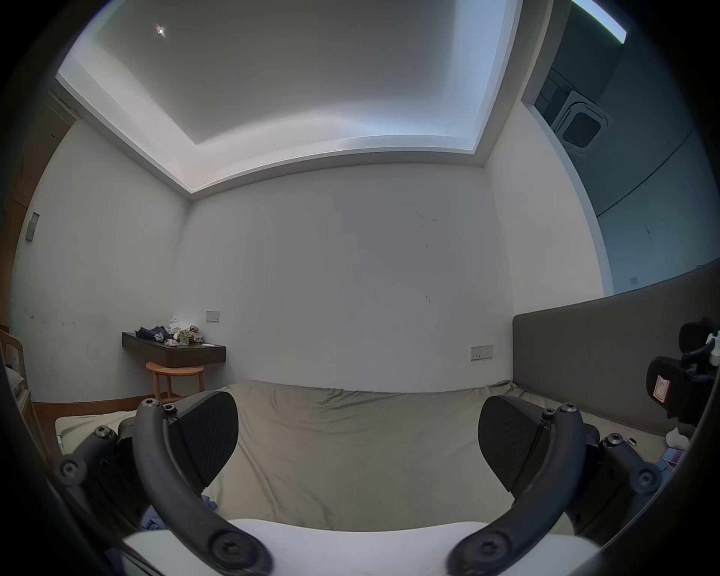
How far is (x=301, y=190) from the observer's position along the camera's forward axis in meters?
1.739

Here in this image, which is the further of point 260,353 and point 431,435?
point 260,353

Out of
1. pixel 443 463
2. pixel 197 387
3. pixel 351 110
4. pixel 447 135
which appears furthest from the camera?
pixel 447 135

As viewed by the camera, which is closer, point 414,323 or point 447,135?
point 414,323

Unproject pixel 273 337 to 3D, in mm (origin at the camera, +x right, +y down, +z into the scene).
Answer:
(-664, 367, 1518)

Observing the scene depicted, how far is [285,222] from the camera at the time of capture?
1692 millimetres

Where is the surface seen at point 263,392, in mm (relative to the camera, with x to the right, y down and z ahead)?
(-633, 676, 1208)

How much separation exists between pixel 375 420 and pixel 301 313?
3.024 feet

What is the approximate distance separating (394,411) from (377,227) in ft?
4.128

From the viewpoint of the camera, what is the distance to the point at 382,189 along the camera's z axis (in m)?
1.644

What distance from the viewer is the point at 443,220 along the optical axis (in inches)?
60.27

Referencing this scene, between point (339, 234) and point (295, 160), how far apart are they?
855mm

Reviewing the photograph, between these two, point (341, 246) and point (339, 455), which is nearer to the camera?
point (339, 455)

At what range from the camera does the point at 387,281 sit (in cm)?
149.3

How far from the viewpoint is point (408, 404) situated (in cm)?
109.2

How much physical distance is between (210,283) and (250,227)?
0.653 meters

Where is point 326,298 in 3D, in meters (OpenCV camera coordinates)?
(-0.244, 0.068, 1.522)

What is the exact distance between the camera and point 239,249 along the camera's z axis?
1.705 metres

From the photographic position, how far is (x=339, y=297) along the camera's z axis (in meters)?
1.512

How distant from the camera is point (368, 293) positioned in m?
1.494

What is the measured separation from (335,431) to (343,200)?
5.263 feet

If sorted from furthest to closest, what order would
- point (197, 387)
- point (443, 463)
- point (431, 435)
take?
point (197, 387), point (431, 435), point (443, 463)

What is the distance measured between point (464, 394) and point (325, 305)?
112.9 centimetres
